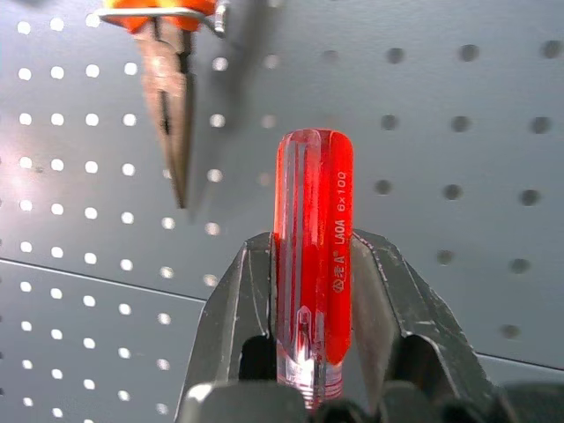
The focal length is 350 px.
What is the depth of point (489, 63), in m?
0.129
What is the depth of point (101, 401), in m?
0.185
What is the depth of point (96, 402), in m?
0.186
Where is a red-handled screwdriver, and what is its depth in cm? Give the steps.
Location: (312, 256)
Edge pixels: (310, 404), (314, 129)
Span in the image = sqrt((314 - 310)^2 + (404 - 129)^2) = 275 px
True span: about 7.6 cm
Distance from the camera = focal length * true span / span in the image = 350 * 7.6 / 275 = 9.7 cm
